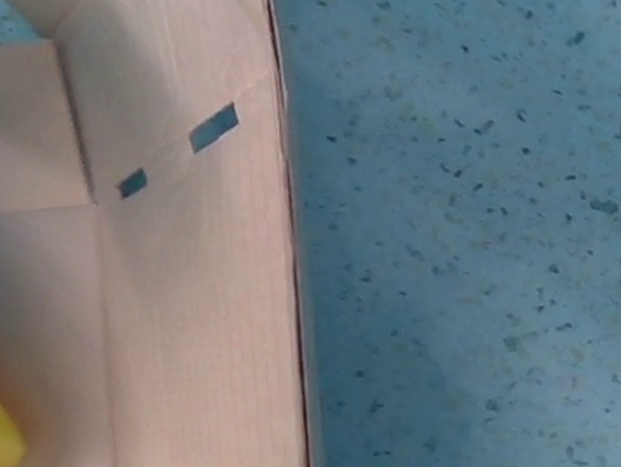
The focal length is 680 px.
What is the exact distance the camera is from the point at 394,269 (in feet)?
0.612

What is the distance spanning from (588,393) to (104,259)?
0.137 meters

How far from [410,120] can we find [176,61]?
7.0 centimetres

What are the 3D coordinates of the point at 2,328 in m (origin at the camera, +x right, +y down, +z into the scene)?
(-0.088, 0.027, 0.191)

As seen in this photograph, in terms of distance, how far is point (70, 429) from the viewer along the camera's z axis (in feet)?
0.603

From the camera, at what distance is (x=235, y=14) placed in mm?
132

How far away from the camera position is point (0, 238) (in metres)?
0.195

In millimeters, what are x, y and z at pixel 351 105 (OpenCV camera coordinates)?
(11, -35, 195)

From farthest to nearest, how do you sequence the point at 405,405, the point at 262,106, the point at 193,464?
the point at 405,405 → the point at 193,464 → the point at 262,106

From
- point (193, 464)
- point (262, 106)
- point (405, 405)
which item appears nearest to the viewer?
point (262, 106)

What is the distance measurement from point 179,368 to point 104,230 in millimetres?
52

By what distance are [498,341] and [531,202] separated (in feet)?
0.127

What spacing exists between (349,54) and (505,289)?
0.078m

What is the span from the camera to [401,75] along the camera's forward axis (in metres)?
0.195

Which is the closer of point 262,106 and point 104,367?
point 262,106

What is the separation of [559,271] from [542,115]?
0.043m

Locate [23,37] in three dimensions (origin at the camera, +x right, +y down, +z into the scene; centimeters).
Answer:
(-8.5, -5.7, 20.7)

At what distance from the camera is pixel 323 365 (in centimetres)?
18.4

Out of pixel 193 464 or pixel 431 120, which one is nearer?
pixel 193 464

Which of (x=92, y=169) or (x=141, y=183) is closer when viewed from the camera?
(x=141, y=183)

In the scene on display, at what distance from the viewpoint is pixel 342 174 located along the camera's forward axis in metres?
0.192

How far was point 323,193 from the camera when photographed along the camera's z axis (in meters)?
0.192

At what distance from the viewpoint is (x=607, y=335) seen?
17.9 cm
